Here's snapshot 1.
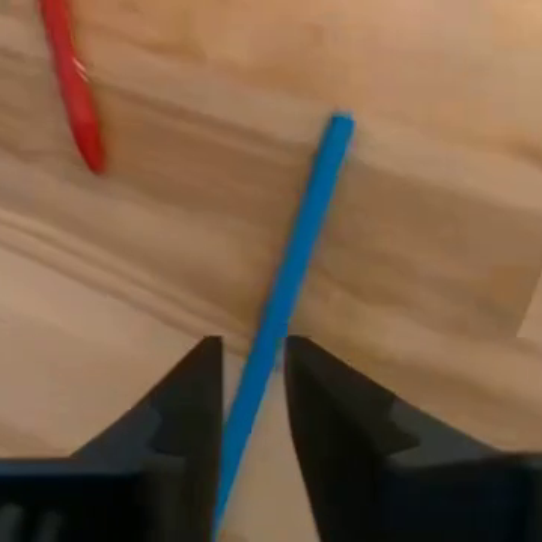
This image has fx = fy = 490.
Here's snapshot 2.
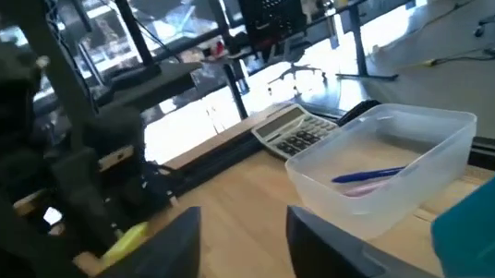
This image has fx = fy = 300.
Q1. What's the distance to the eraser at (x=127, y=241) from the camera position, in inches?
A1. 6.1 inches

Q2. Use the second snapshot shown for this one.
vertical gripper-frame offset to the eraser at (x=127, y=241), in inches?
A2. down: 1.4 inches

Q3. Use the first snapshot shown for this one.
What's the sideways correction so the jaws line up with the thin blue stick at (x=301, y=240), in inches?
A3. right: 0.6 inches

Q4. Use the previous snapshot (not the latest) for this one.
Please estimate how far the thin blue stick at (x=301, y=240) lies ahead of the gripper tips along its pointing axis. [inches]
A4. 1.6 inches

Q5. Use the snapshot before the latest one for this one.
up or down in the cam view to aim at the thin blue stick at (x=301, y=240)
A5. up

